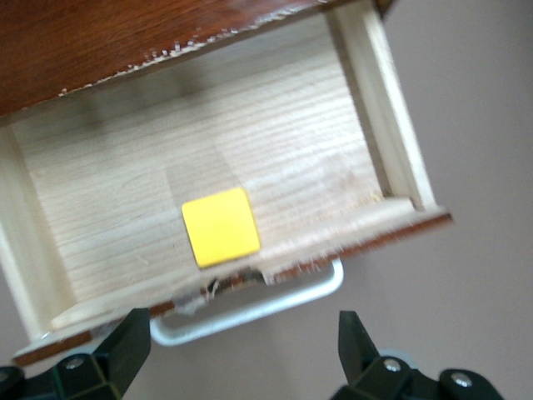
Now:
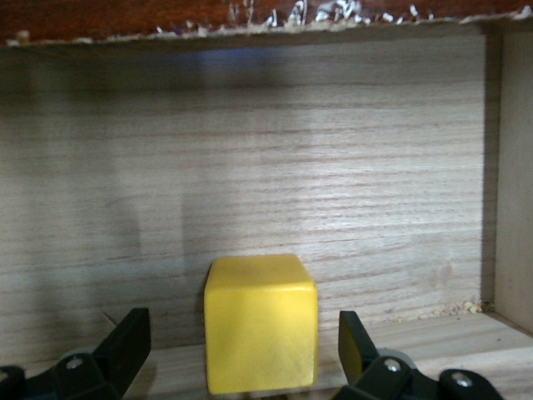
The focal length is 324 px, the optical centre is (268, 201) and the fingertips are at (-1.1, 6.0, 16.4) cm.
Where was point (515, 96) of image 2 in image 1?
[355, 53]
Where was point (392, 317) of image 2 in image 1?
[322, 217]
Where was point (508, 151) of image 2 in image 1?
[364, 87]
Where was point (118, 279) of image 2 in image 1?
[140, 230]
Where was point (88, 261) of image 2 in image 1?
[119, 223]
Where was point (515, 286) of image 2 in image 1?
[397, 172]
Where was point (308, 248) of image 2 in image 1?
[251, 183]
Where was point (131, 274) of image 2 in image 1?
[146, 225]
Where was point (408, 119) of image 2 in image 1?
[292, 85]
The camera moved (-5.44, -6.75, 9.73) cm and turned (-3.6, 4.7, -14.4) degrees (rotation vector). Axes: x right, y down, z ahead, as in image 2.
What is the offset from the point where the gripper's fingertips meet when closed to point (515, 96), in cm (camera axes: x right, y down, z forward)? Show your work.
Match in image 1: (355, 53)
Lens distortion: small
With the camera's turn undone = (355, 53) rotated by (3.6, -4.7, 14.4) degrees = (366, 55)
Shift in x = 366 - 515 = -149 px
Pixels from centre = 366 - 268 = 98 px
Depth = (focal length * move right - pixels from centre * move ahead) / shift = (324 * (-5.44) - 98 * 9.73) / (-149) = (-1762.56 - 953.54) / (-149) = -2716.1 / (-149) = 18.2 cm
Right of the camera: about 14.1 cm
Down from the camera: about -6.0 cm
Offset = (right, down, depth) - fingertips = (14.1, -6.0, 18.2) - (-1.1, 6.0, 16.4) = (15.2, -12.0, 1.8) cm
Between the fingers? no
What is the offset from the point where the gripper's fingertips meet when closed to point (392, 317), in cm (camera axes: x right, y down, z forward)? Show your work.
Match in image 1: (322, 217)
Lens distortion: small
With the camera's turn undone = (322, 217) rotated by (3.6, -4.7, 14.4) degrees = (292, 206)
Shift in y = 206 - 317 = -111 px
Pixels from centre = 206 - 201 = 5 px
Depth = (focal length * move down - pixels from centre * move ahead) / shift = (324 * (-6.75) - 5 * 9.73) / (-111) = (-2187 - 48.65) / (-111) = -2235.65 / (-111) = 20.1 cm
Right of the camera = (x - centre x) * depth / focal length = (392 - 268) * 20.1 / 324 = 7.7 cm
Down from the camera = (y - centre y) * depth / focal length = (317 - 201) * 20.1 / 324 = 7.2 cm
Offset = (right, down, depth) - fingertips = (7.7, 7.2, 20.1) - (-1.1, 6.0, 16.4) = (8.8, 1.2, 3.7) cm
Between the fingers? no
